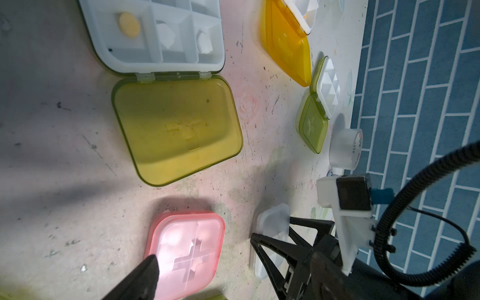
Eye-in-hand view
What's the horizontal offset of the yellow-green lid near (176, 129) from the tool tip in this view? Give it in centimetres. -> left by 4.9 cm
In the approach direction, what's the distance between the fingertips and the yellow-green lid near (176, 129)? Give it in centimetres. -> 7.4 cm
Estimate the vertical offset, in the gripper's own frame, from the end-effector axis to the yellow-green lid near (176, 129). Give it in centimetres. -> up by 4.6 cm
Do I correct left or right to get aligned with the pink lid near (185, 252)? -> left
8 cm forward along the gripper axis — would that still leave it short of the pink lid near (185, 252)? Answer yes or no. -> no
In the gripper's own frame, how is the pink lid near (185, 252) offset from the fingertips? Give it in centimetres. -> left by 4.3 cm / down by 4.5 cm / forward by 3.5 cm
